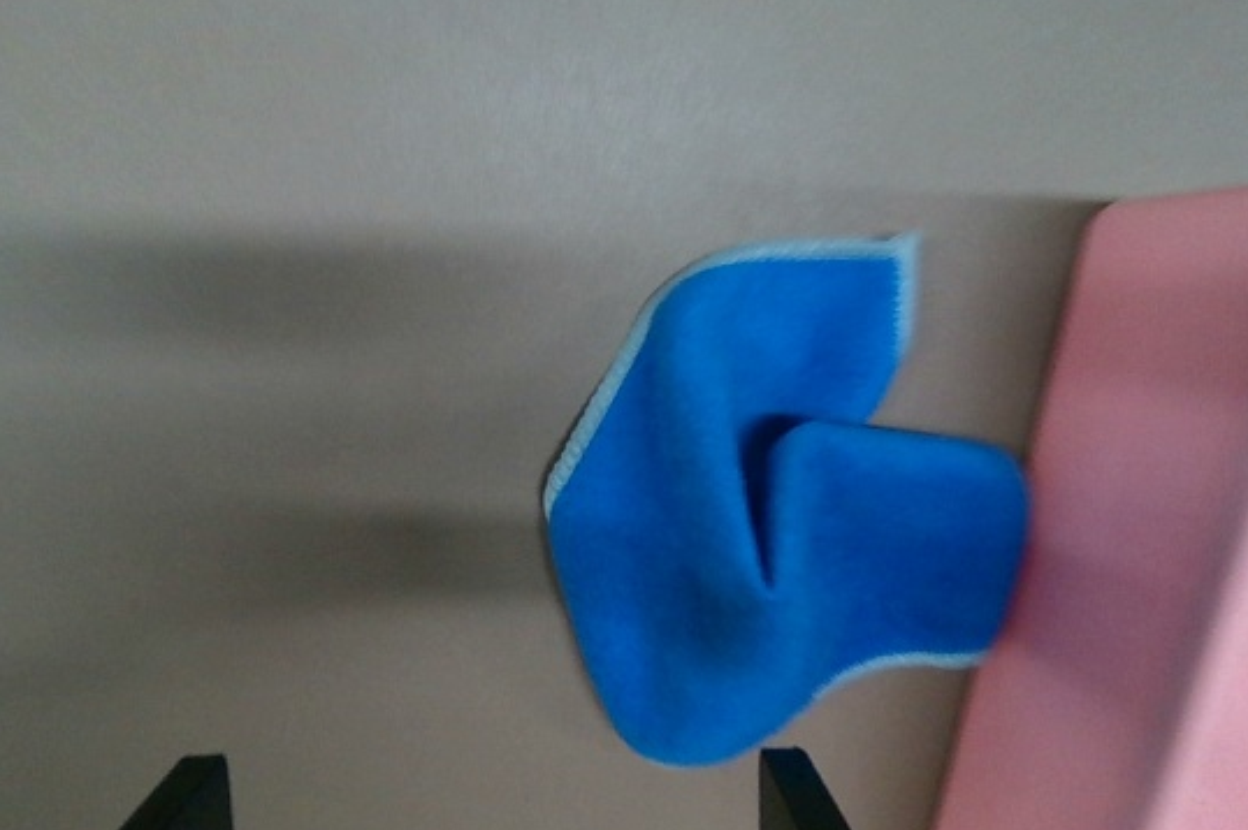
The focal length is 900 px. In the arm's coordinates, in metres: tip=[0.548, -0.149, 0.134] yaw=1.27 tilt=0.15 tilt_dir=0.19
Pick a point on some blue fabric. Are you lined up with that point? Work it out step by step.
Blue fabric: at (762, 548)
Where the gripper would land: (490, 515)
Offset right in the image ~ 0.086 m
Offset up in the image ~ -0.008 m
Image right, in the arm's axes = (cos(yaw), sin(yaw)) = (cos(1.27), sin(1.27)) = (0.296, 0.955)
Image up, in the arm's axes = (-sin(yaw), cos(yaw)) = (-0.955, 0.296)
Move = offset right * image right + offset up * image up = 0.086 * (0.296, 0.955) + (-0.008) * (-0.955, 0.296) = (0.033, 0.080) m
New position = tip + move = (0.548, -0.149) + (0.033, 0.080) = (0.581, -0.069) m
Length of the move = sqrt(0.033**2 + 0.080**2) = 0.087 m
Lined up (within 0.02 m)? 0.087 >= 0.02, so no
